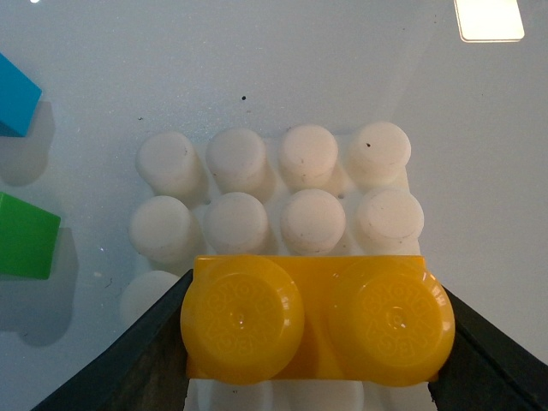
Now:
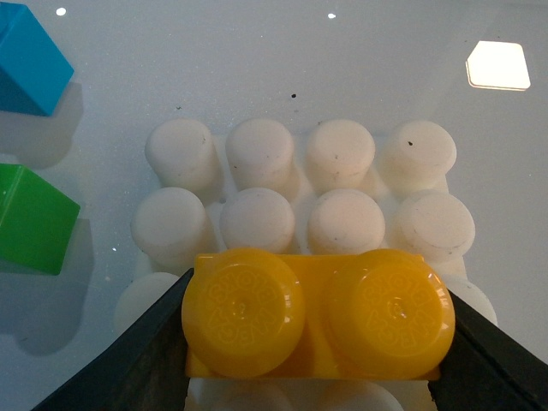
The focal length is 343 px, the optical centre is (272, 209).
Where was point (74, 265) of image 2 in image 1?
[60, 269]
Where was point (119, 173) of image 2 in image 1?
[93, 184]
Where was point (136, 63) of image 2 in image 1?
[99, 78]
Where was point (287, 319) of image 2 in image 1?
moved
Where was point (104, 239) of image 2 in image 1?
[84, 244]
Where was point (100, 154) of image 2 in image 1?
[74, 168]
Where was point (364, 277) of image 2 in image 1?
moved
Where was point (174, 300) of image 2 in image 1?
on the gripper
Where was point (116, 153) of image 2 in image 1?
[89, 166]
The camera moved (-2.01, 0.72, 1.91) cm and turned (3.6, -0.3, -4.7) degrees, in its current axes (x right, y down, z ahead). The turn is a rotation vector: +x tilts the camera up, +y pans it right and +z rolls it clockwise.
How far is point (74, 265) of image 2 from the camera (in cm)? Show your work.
Same point in image 1: (60, 269)
Lens distortion: small
With the camera's turn undone = (60, 269) rotated by (-3.6, 0.3, 4.7) degrees = (55, 273)
Parallax in x = 55 - 74 = -19 px
Pixels from centre = 55 - 272 = -217 px
Depth = (focal length × move right - pixels from centre × move ahead) / parallax = (343 × (-2.01) - (-217) × 1.91) / (-19) = (-689.43 - (-414.47)) / (-19) = -274.96 / (-19) = 14.5 cm
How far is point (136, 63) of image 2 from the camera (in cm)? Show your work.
Same point in image 1: (99, 78)
Lens distortion: small
With the camera's turn undone = (99, 78) rotated by (-3.6, 0.3, 4.7) degrees = (115, 89)
Parallax in y = 89 - 63 = 26 px
Pixels from centre = 89 - 209 = -120 px
Depth = (focal length × move down - pixels from centre × move ahead) / parallax = (343 × 0.72 - (-120) × 1.91) / 26 = (246.96 - (-229.2)) / 26 = 476.16 / 26 = 18.3 cm
